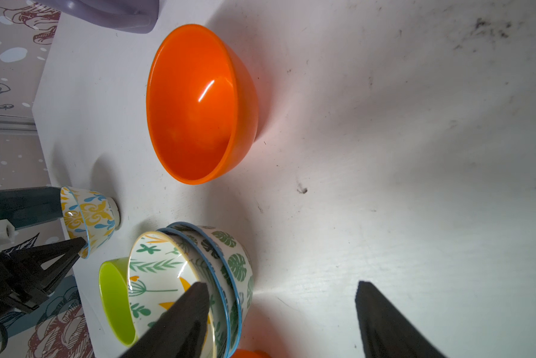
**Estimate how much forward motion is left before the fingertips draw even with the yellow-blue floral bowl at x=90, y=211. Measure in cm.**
20.3 cm

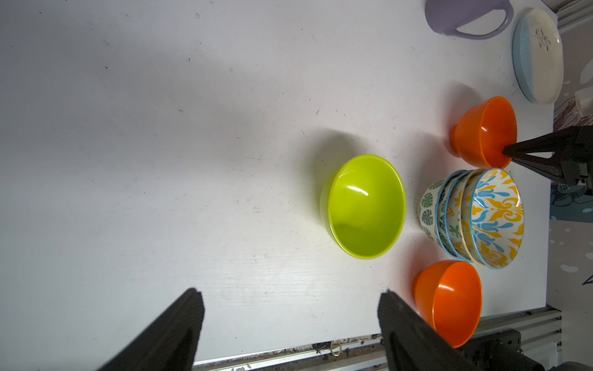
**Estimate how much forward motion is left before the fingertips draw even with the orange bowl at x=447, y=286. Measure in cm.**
16.3 cm

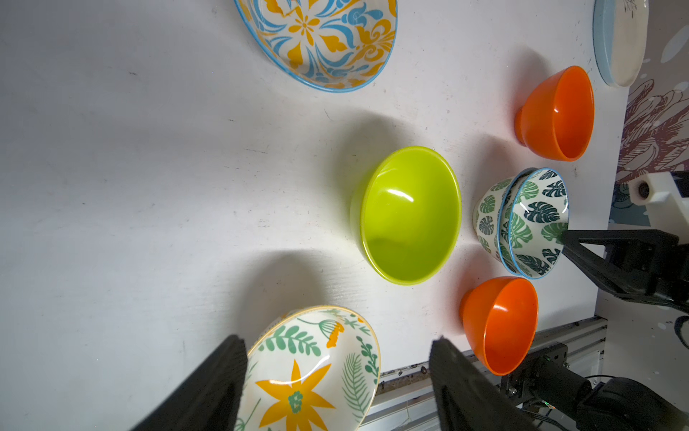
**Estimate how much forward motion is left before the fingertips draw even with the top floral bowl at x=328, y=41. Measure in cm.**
18.9 cm

